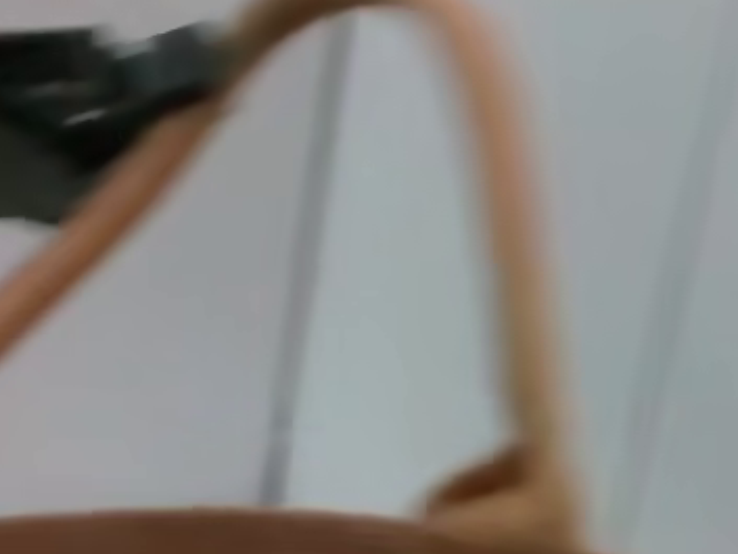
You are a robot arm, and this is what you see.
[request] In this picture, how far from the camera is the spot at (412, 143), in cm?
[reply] ~69.1 cm
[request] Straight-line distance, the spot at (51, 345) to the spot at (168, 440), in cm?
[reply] ~10.2 cm
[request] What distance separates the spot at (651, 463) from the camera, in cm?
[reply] ~51.1 cm
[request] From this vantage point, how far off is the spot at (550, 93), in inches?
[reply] ~22.9 in
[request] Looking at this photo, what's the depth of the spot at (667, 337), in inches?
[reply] ~19.9 in
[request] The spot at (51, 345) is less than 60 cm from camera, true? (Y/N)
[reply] N
